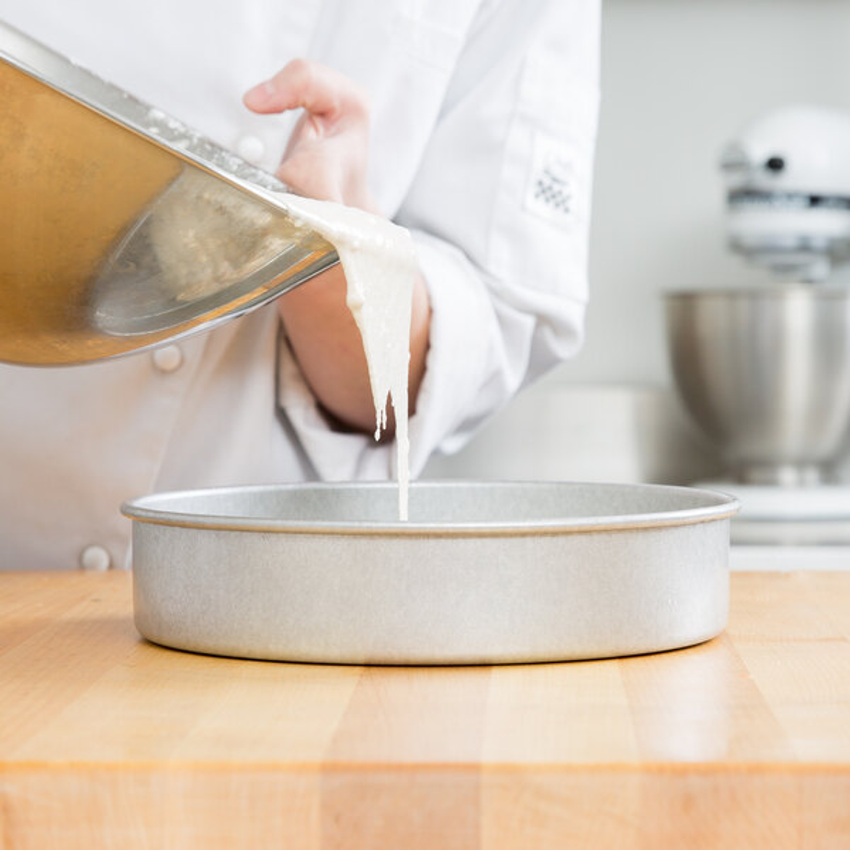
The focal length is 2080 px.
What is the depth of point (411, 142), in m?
1.15
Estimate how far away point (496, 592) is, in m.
0.77
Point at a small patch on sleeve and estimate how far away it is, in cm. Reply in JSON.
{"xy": [551, 182], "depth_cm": 118.4}
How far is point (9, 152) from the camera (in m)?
0.73
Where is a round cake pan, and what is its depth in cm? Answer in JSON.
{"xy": [434, 573], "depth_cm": 76.7}
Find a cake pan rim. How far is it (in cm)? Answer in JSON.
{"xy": [418, 527], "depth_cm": 76.1}
